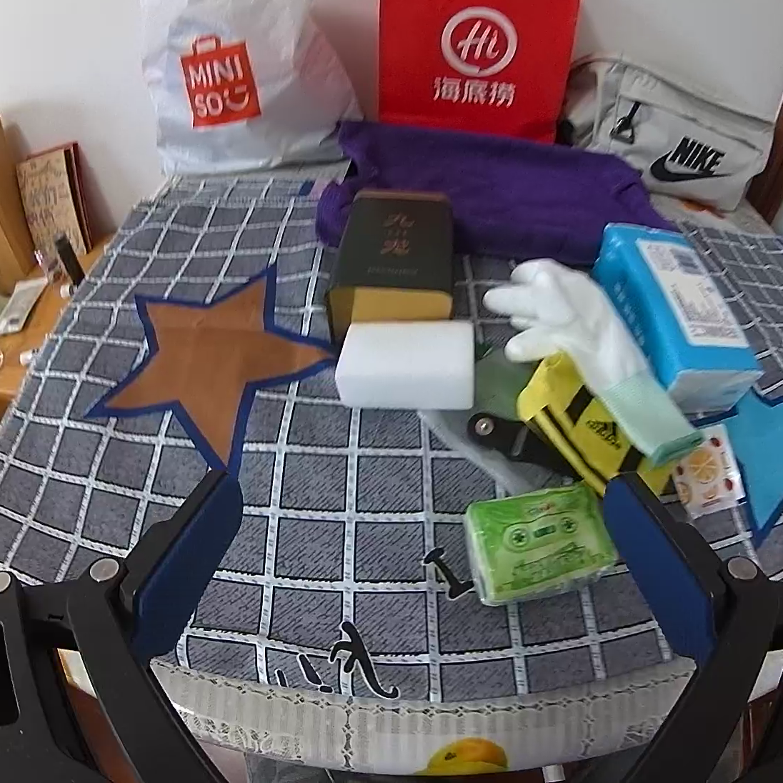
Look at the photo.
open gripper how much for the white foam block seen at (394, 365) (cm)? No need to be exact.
Roughly 5 centimeters.

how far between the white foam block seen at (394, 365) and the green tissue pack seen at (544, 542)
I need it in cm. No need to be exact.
Somewhere around 13 centimeters.

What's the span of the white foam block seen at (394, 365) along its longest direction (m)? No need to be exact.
0.08 meters or so.

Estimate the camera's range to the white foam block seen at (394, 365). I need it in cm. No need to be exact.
The depth is 25 centimeters.

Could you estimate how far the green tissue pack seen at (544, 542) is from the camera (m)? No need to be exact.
About 0.20 meters from the camera.

